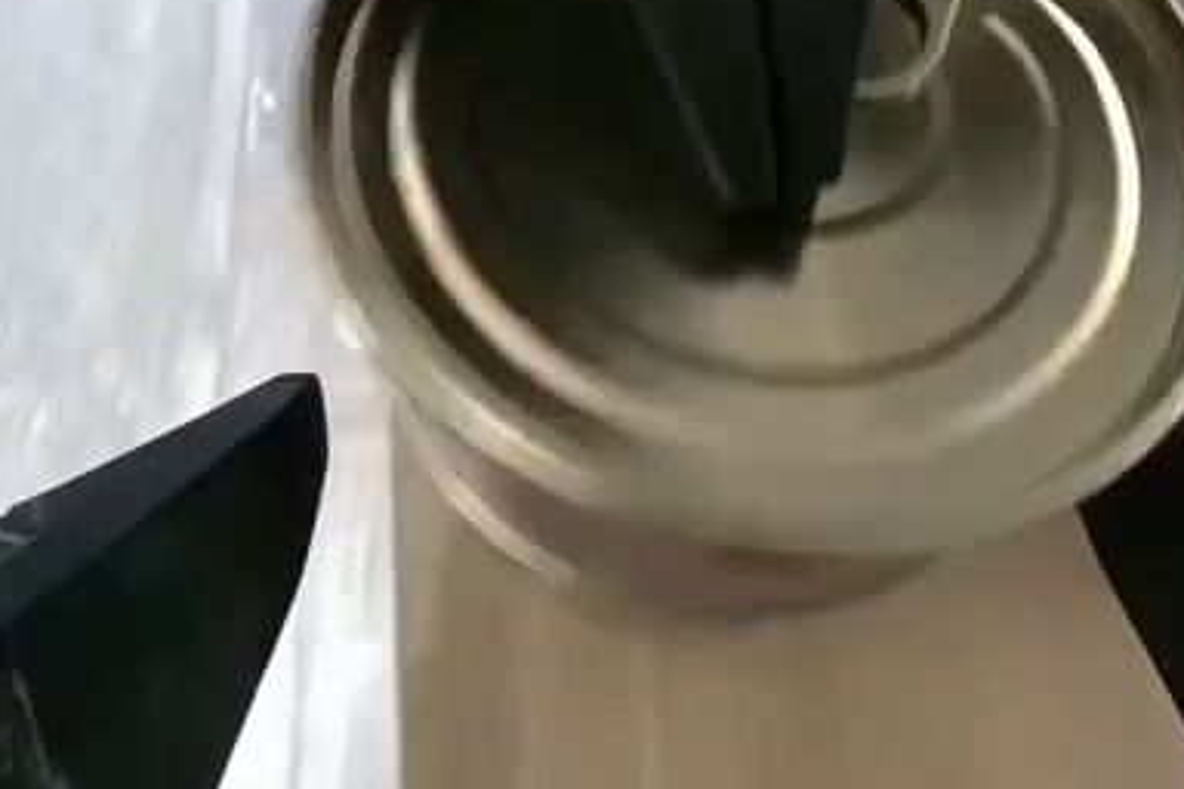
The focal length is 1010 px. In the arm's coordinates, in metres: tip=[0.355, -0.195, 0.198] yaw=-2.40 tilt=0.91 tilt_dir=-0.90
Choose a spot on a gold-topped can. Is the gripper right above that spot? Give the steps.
Gold-topped can: pixel (877, 371)
Spot straight below the gripper: (724, 432)
Offset right in the image ≈ 0.007 m
Offset up in the image ≈ -0.006 m (as if seen from straight overhead; perspective puts the point's pixel above the landing spot)
Image right, in the arm's axes = (cos(yaw), sin(yaw)) = (cos(-2.40), sin(-2.40)) = (-0.737, -0.675)
Image up, in the arm's axes = (-sin(yaw), cos(yaw)) = (0.675, -0.737)
Move = offset right × image right + offset up × image up = 0.007 × (-0.737, -0.675) + (-0.006) × (0.675, -0.737) = (-0.009, 0.000) m
New position = tip + move = (0.355, -0.195) + (-0.009, 0.000) = (0.346, -0.195) m
Distance to move = √((-0.009)² + 0.000²) = 0.009 m
Lined up (within 0.02 m)? 0.009 < 0.02, so yes
